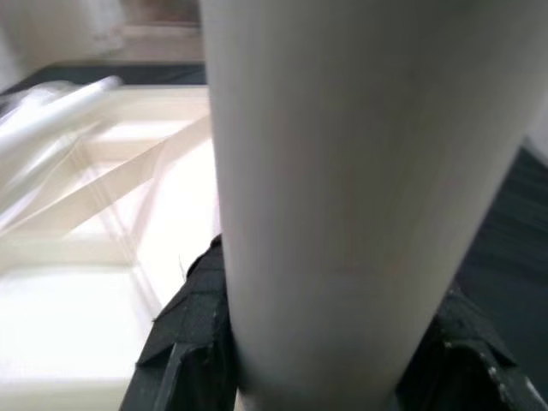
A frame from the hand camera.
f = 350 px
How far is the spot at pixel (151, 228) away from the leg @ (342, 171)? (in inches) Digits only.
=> 11.9
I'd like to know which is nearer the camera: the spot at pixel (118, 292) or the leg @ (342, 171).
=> leg @ (342, 171)
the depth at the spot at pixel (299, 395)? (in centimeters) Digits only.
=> 6.1
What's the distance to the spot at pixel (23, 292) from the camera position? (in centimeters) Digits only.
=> 26.6
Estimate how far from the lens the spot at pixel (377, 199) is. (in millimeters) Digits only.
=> 46
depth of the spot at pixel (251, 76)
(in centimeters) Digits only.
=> 4.4
